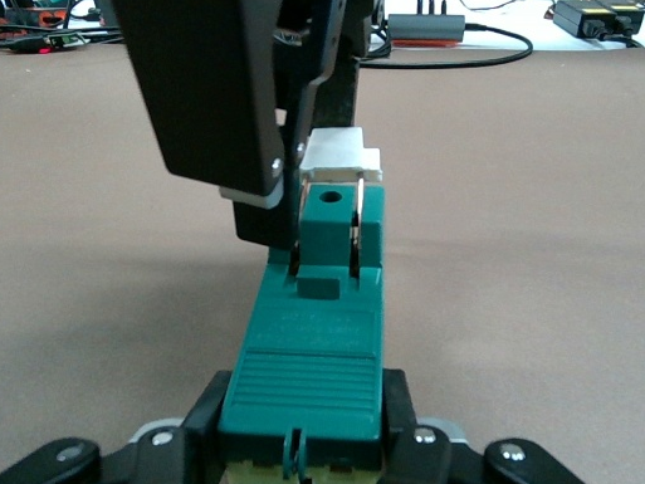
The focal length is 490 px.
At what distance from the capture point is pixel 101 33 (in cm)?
62.3

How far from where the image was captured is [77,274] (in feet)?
0.775

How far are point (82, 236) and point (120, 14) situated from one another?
184 millimetres

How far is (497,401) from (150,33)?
0.498 feet

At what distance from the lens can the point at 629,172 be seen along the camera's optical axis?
0.295m

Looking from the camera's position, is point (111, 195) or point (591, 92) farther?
point (591, 92)

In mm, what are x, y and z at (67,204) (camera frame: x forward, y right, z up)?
(292, -149, 22)

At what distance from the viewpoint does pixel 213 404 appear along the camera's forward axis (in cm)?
13.8

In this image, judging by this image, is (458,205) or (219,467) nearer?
(219,467)

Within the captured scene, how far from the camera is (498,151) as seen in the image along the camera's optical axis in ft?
1.070

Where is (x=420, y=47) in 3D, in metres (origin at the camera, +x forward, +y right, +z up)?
(0.579, 0.119, 0.236)

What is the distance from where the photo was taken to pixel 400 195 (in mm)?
283

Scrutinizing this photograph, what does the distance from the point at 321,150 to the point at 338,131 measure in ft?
0.052

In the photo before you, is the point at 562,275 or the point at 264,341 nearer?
the point at 264,341

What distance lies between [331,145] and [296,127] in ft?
0.195

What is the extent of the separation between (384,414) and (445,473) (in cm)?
3.6

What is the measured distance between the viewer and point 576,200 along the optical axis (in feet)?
0.888

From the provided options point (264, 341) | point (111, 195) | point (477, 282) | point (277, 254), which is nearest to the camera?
point (264, 341)

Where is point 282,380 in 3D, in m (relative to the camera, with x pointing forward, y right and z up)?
(0.139, -0.011, -0.039)

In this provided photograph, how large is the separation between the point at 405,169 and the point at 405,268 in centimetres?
10.3

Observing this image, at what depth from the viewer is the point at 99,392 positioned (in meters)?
0.178

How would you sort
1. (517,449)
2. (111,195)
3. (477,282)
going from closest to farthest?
(517,449)
(477,282)
(111,195)

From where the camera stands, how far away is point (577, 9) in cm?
62.2
